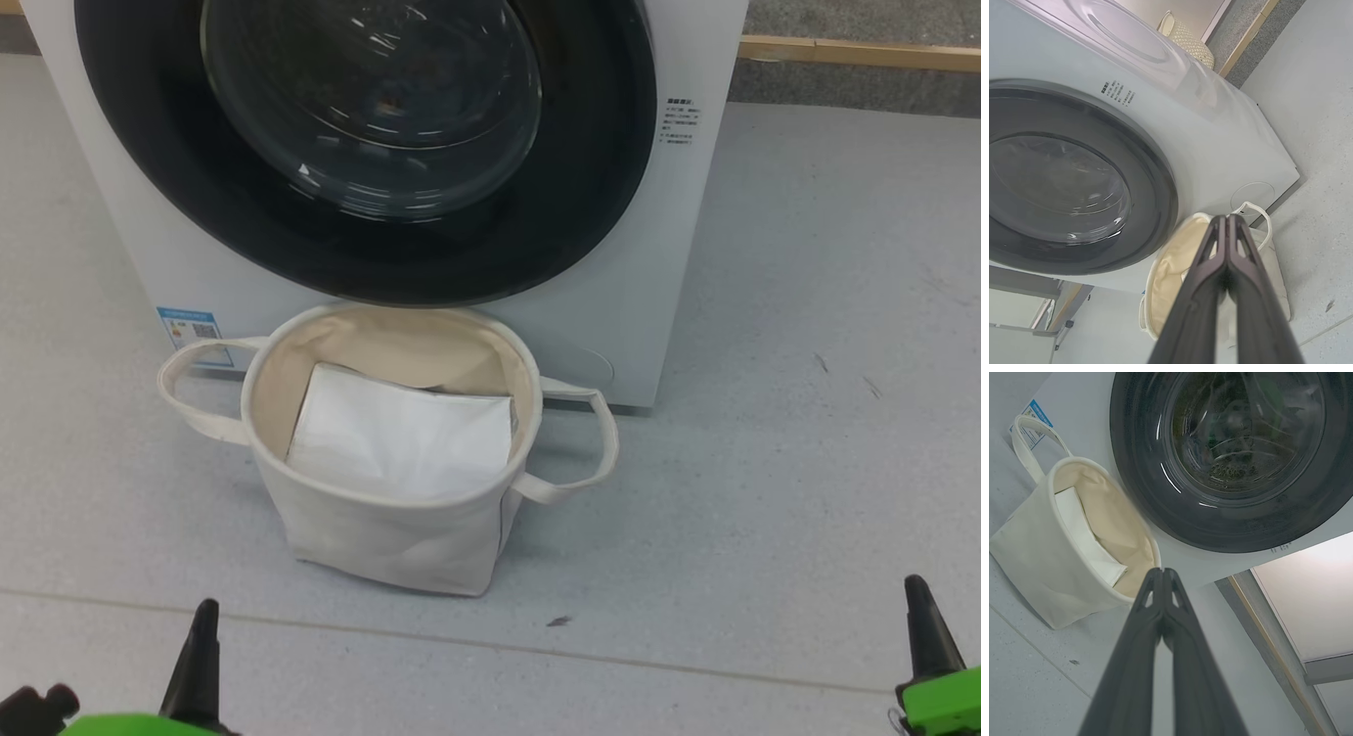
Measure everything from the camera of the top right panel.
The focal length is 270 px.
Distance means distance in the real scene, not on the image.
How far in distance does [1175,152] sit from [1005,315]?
2.59 meters

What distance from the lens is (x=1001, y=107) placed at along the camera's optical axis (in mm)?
454

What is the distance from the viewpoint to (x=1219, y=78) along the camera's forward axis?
2.733 ft

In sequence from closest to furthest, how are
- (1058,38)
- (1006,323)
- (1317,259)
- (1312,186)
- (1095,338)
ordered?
(1058,38)
(1317,259)
(1312,186)
(1095,338)
(1006,323)

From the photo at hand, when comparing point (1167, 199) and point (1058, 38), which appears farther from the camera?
point (1167, 199)

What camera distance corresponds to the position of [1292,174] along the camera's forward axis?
59.7 cm

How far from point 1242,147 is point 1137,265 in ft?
1.50

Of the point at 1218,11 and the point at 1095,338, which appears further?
the point at 1095,338

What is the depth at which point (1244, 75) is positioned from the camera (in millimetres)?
1087

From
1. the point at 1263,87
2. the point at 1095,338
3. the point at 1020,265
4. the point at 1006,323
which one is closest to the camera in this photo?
the point at 1020,265

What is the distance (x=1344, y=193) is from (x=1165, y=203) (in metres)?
0.37

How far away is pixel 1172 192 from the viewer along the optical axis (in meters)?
0.56

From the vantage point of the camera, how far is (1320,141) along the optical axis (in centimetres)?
61.9

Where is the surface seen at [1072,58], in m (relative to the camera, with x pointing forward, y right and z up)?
(0.434, -0.143, 0.182)

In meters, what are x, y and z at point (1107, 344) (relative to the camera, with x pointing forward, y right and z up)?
(1.403, -0.310, -0.802)

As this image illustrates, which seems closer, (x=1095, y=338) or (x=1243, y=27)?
(x=1243, y=27)

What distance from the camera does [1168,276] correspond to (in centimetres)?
72.8

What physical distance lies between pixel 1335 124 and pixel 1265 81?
443 mm

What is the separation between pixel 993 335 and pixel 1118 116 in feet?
7.60

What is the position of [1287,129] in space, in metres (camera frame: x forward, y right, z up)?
(0.750, 0.338, 0.153)

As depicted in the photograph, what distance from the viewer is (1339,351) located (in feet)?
1.32

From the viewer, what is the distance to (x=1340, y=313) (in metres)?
0.42

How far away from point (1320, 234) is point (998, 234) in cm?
70.3
